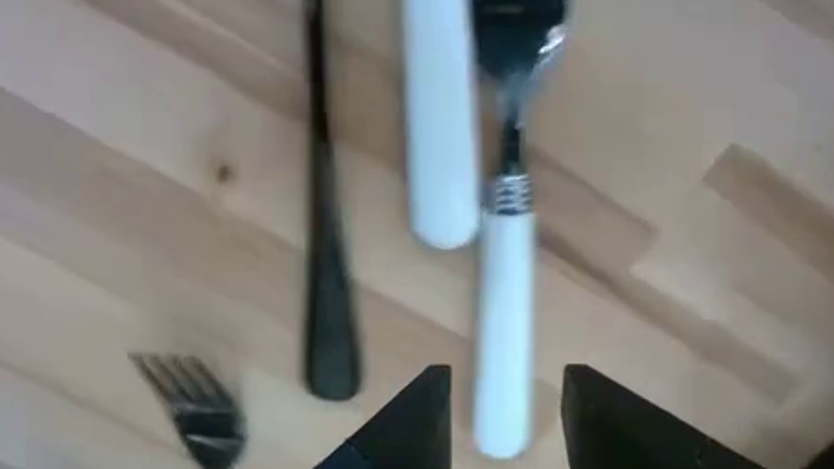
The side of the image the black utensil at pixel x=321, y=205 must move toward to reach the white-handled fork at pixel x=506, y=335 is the right.
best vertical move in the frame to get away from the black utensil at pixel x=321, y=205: down
